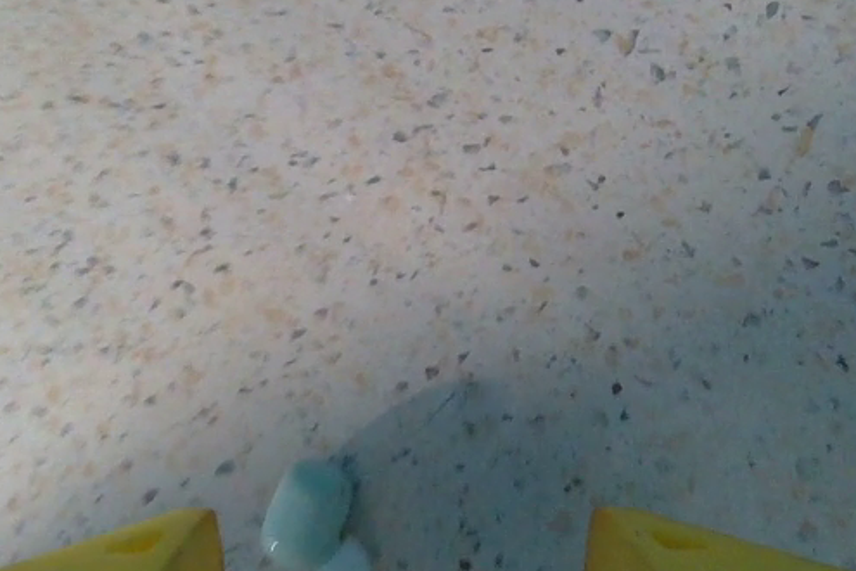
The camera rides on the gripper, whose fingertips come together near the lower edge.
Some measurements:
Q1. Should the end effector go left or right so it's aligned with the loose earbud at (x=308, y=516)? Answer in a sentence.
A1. With the gripper as reference, the loose earbud at (x=308, y=516) sits to the left.

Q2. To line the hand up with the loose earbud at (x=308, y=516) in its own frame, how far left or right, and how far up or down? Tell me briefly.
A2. Move 2 cm to the left and 2 cm down.

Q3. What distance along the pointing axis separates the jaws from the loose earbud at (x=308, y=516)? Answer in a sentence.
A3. Along the tool axis, the loose earbud at (x=308, y=516) sits beyond the tool tip by 3 cm.

